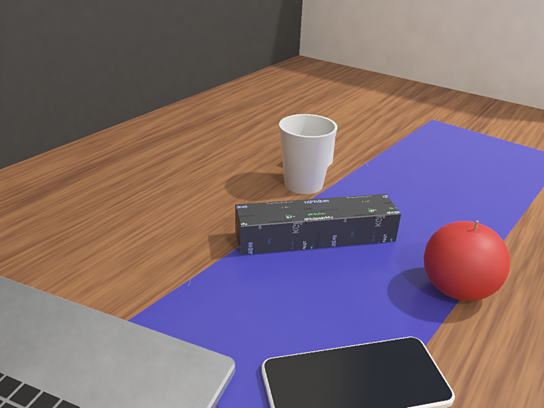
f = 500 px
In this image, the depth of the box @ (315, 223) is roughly 0.564 m.
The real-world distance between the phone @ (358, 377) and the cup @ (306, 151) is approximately 0.312 m.
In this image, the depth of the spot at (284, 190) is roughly 0.697 m.
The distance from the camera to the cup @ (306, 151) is 0.647 m.
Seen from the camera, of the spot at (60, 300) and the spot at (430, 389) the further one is the spot at (60, 300).
